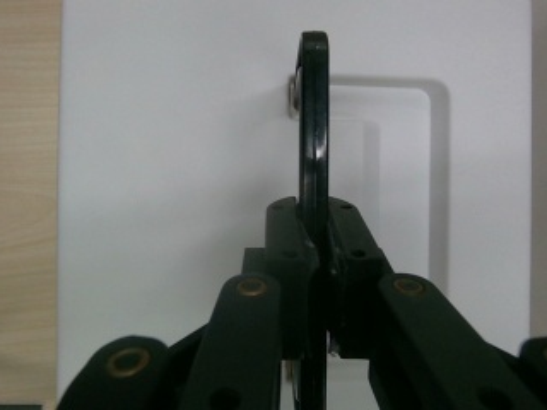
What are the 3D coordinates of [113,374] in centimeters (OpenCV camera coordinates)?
(-2.4, 2.5, 5.4)

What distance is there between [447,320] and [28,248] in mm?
332

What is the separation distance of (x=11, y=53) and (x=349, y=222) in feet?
1.059

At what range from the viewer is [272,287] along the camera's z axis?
0.240ft

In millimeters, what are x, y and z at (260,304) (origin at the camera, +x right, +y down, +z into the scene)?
(-2, 18, 68)

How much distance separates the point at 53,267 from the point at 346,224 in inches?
11.62

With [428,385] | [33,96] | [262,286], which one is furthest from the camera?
[33,96]

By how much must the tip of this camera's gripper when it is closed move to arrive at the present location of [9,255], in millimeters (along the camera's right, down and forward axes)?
(-225, 34, 187)

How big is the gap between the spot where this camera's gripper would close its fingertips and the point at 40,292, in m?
0.287

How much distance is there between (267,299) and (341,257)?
21 mm

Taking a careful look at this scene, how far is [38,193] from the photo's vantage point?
29.9 centimetres

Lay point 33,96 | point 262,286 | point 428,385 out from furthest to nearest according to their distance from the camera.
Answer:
point 33,96
point 262,286
point 428,385

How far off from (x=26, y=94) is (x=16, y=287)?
157mm

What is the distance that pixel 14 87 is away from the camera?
291 millimetres

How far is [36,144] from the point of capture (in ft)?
0.970

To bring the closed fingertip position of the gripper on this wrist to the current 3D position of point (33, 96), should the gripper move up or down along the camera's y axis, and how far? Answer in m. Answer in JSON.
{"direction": "up", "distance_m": 0.094}

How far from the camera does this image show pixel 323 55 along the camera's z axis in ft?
0.303

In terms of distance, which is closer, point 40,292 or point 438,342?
point 438,342

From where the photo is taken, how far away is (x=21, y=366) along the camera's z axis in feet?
1.015

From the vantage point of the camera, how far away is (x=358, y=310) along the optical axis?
80mm

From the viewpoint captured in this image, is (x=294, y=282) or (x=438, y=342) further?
(x=294, y=282)

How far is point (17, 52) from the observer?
0.289 meters

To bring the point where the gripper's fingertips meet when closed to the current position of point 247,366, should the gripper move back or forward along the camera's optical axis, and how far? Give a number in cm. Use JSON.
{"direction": "back", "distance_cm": 6.0}

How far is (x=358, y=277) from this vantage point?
0.259 feet

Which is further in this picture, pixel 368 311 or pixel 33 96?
pixel 33 96

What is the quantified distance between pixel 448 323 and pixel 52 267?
1.064 feet

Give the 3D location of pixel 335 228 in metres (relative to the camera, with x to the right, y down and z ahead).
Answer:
(0.015, 0.006, 0.091)
